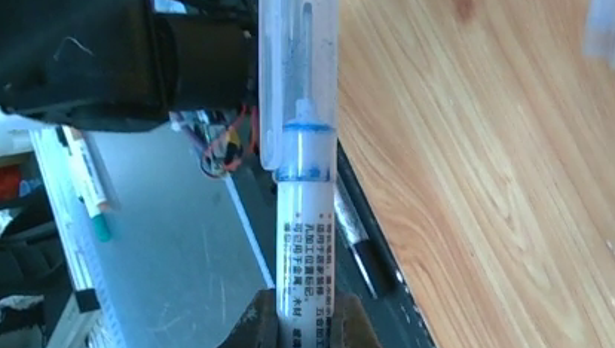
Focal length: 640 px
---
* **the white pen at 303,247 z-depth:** 4.7 inches
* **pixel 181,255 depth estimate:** 22.6 inches
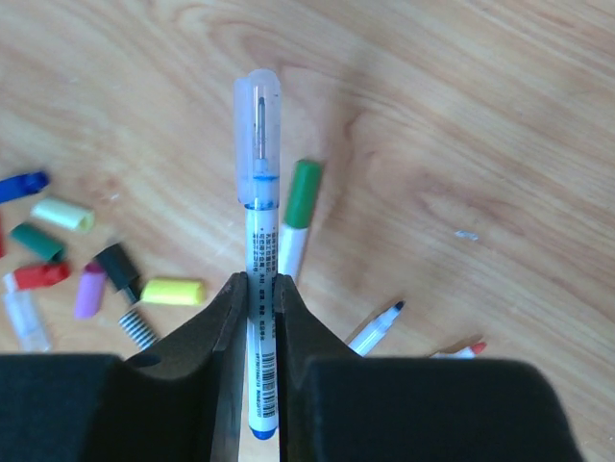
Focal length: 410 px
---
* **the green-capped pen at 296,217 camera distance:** 7.5 inches
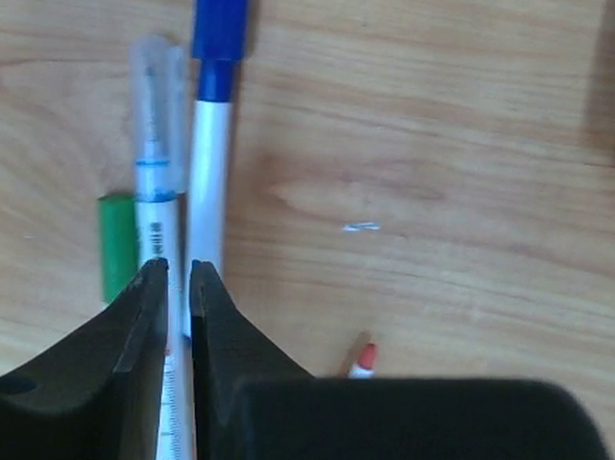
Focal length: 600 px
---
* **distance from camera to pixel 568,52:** 6.3 inches
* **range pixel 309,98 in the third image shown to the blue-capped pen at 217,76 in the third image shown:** 1.0 inches
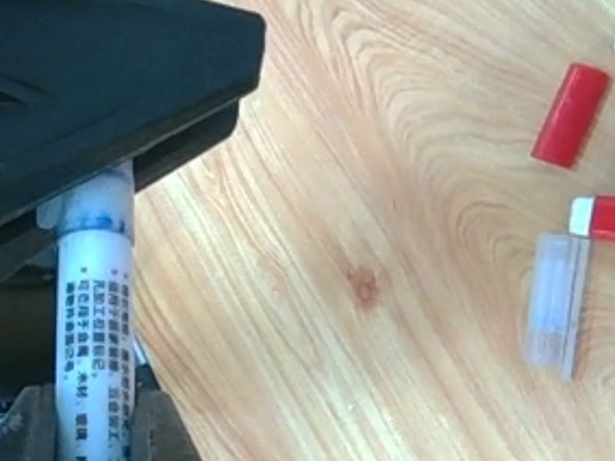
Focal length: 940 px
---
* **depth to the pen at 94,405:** 4.7 inches
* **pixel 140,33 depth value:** 5.6 inches
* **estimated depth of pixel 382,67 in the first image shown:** 13.6 inches
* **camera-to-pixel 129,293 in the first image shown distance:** 27.3 inches
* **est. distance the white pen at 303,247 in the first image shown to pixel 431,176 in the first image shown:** 8.4 inches
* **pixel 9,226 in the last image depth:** 5.5 inches
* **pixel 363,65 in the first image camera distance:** 14.1 inches
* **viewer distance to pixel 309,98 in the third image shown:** 6.4 inches
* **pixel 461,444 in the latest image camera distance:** 12.7 inches
